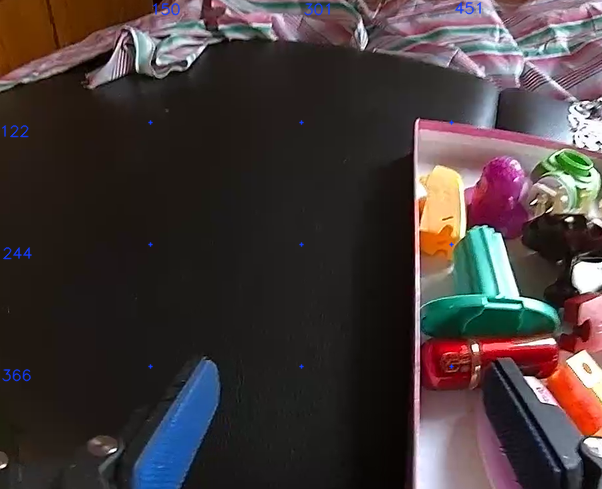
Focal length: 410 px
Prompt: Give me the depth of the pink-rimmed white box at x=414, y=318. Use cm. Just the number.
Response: 18.9

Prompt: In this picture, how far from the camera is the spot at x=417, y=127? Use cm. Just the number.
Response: 30.2

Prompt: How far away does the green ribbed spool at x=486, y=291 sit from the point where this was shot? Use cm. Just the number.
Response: 18.4

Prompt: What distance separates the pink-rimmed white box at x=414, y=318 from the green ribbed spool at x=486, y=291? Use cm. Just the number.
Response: 3.8

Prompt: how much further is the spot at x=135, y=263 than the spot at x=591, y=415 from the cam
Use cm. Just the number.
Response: 12.3

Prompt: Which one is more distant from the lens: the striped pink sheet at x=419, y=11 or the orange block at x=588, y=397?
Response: striped pink sheet

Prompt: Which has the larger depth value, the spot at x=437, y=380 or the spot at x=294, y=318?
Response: spot at x=294, y=318

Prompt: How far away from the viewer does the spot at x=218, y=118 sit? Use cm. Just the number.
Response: 40.1

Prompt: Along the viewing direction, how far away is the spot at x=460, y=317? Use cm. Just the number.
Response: 18.3

